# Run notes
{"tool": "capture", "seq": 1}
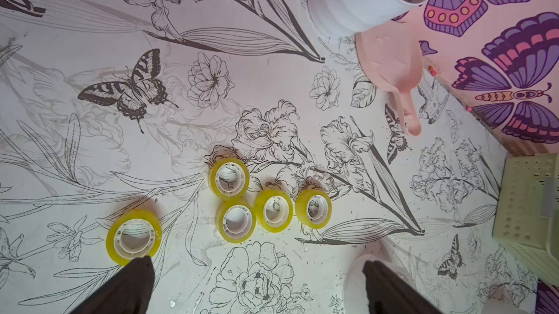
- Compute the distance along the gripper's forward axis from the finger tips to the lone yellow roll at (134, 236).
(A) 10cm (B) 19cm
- (A) 10cm
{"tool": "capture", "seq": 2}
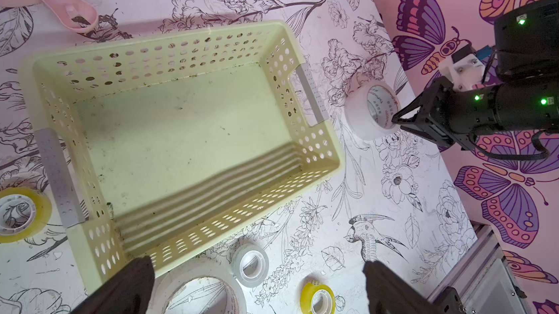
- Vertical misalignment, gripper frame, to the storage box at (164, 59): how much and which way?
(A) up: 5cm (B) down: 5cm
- (A) up: 5cm
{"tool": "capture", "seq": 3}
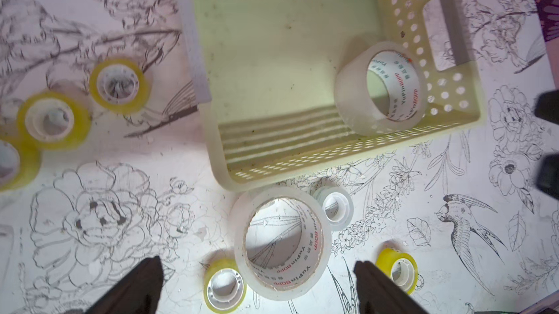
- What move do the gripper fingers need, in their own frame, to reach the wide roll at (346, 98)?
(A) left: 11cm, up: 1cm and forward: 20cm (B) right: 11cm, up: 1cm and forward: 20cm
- (B) right: 11cm, up: 1cm and forward: 20cm
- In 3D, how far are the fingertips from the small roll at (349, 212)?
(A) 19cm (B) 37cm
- (A) 19cm
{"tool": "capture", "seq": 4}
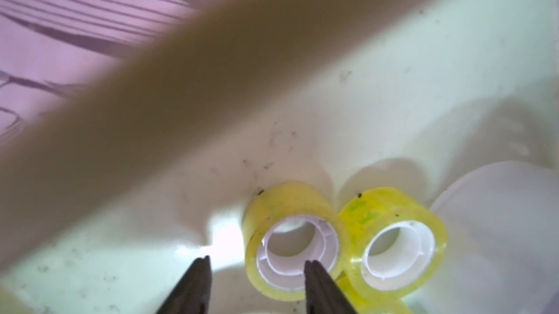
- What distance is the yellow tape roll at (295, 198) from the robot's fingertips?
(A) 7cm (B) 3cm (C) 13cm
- (B) 3cm
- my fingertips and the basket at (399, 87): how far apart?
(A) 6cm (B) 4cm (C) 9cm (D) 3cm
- (C) 9cm
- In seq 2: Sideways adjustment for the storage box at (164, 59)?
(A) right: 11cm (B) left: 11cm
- (B) left: 11cm
